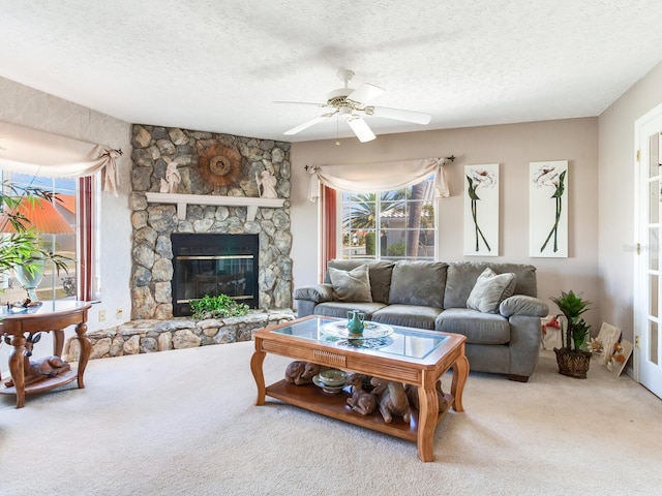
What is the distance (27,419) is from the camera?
7.68ft

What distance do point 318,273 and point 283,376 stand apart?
6.11ft

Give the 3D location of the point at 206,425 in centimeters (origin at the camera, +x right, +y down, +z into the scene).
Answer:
(-76, 108, 225)

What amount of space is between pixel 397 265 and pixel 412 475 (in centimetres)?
251

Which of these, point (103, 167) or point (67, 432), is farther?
point (103, 167)

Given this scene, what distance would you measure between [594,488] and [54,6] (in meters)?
3.63

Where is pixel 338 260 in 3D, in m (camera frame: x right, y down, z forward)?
(0.09, 0.15, 4.36)

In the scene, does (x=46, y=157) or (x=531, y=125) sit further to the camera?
(x=531, y=125)

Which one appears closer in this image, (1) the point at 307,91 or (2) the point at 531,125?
(1) the point at 307,91

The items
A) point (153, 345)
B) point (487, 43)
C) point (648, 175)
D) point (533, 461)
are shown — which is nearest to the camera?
point (533, 461)

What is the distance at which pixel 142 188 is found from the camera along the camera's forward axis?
413 cm

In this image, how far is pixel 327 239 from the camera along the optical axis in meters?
4.72

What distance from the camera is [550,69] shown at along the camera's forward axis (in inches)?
108

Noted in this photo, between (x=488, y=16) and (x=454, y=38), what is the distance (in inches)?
10.5

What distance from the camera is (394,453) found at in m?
1.96

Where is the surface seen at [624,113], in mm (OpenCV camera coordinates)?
(2537, -1168, 3205)

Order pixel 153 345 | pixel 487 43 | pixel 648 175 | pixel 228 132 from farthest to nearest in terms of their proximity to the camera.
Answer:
pixel 228 132
pixel 153 345
pixel 648 175
pixel 487 43

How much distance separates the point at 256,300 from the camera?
185 inches

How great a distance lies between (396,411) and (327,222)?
2.92 meters

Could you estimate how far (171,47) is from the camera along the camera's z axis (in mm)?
2426

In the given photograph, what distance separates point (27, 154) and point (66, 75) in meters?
0.76

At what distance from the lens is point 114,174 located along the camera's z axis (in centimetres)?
380

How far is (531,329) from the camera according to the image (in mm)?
2896
